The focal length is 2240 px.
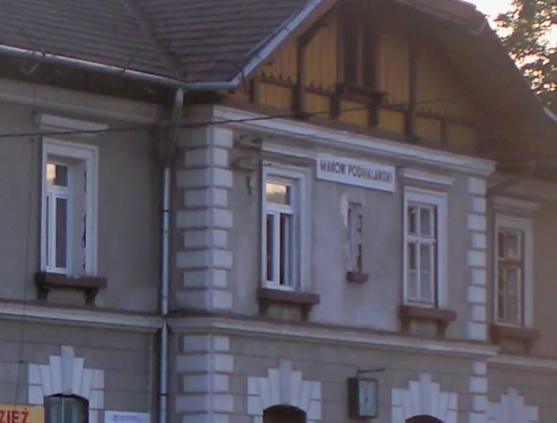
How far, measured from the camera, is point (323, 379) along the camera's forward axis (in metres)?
33.0

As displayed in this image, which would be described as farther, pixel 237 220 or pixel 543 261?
pixel 543 261

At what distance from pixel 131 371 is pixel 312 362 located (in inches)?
121

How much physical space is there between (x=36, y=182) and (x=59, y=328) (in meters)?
1.98

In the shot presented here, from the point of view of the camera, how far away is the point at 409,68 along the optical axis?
116 feet

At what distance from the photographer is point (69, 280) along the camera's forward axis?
30104 millimetres

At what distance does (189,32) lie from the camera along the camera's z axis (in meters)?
32.9

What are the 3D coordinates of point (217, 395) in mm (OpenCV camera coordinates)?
(-856, 2563, 31224)

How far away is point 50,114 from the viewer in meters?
30.1

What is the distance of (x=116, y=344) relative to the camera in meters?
30.9

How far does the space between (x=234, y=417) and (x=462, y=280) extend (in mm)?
6093

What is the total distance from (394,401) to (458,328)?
2.29 metres

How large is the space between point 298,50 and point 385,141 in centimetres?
236

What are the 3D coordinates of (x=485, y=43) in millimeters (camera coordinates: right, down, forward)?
(3291, -2667, 35832)

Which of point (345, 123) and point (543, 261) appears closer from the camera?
point (345, 123)

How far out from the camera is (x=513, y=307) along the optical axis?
39.3 m

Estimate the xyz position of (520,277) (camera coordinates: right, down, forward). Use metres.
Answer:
(4.26, 1.17, 39.46)

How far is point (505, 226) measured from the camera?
38.9 metres

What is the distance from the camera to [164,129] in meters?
31.5

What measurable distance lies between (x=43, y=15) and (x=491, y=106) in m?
8.93

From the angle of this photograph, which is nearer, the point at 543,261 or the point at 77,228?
the point at 77,228
